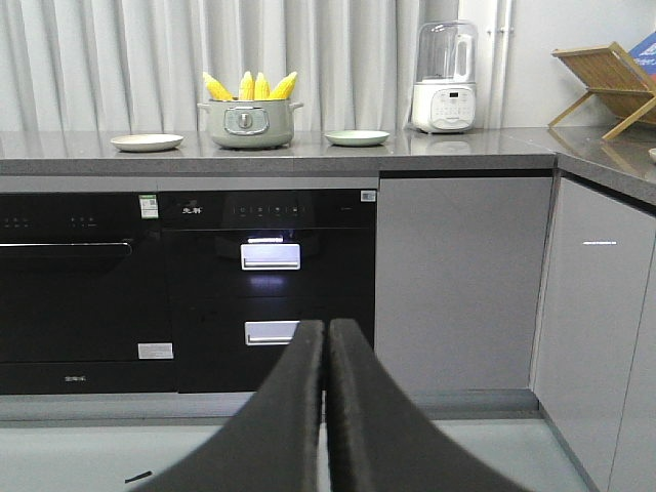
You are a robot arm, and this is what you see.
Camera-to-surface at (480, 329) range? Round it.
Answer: The distance from the camera to the surface at (480, 329) comes out to 5ft.
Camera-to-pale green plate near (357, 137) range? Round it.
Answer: The distance from the camera to the pale green plate near (357, 137) comes out to 5ft.
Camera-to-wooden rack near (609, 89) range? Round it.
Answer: The distance from the camera to the wooden rack near (609, 89) comes out to 5ft.
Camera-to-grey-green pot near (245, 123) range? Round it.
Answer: The distance from the camera to the grey-green pot near (245, 123) comes out to 4ft.
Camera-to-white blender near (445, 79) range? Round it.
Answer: The distance from the camera to the white blender near (445, 79) comes out to 6ft.
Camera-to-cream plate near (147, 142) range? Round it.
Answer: The distance from the camera to the cream plate near (147, 142) comes out to 4ft.
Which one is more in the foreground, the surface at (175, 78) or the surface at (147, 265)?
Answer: Of the surface at (175, 78) and the surface at (147, 265), the one in front from the camera's view is the surface at (147, 265).
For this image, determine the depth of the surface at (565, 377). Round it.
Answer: The surface at (565, 377) sits 4ft from the camera.
